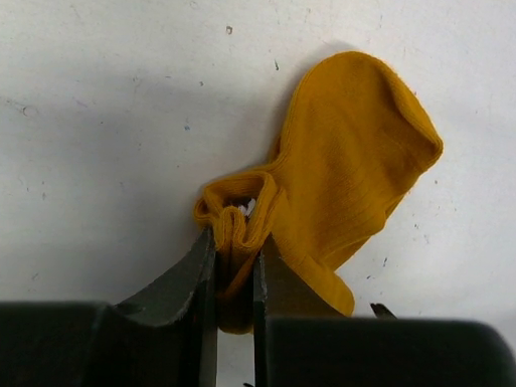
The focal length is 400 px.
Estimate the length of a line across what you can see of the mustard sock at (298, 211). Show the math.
Physical span: about 12.4 cm
Opposite edges: (232, 332), (382, 63)
Span in the image = sqrt((382 - 232)^2 + (332 - 63)^2) = 308 px
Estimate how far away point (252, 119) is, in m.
0.163
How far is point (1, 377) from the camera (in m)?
0.031
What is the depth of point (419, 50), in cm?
21.3
